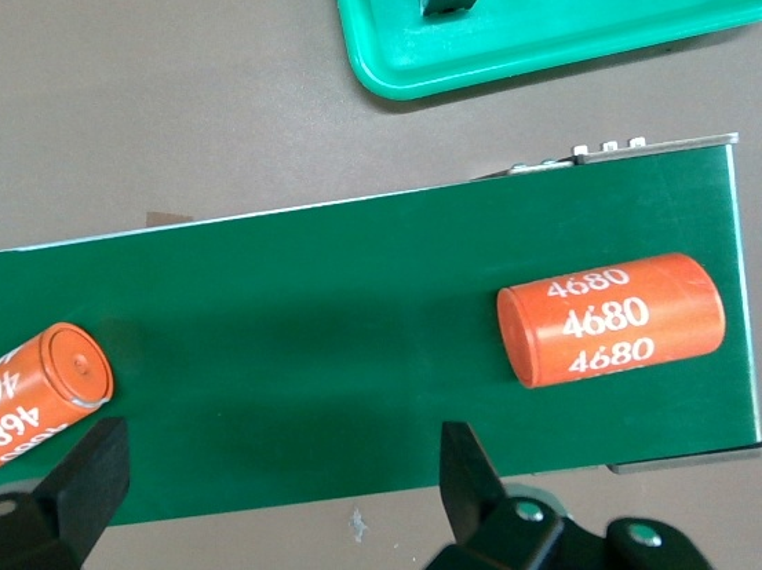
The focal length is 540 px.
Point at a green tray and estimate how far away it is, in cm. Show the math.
Position in the image: (295, 350)
Opposite edges: (291, 211), (328, 498)
Size in pixels = √((328 − 291)² + (498 − 211)²) = 289 px
True size ≈ 14.4 cm
Distance = focal length × true size / size in pixels = 540 × 14.4 / 289 = 26.9 cm
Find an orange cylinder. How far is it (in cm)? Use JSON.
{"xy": [53, 380], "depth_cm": 23.6}
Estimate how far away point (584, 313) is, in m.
0.225
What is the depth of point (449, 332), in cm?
26.0
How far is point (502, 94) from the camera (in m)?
0.323
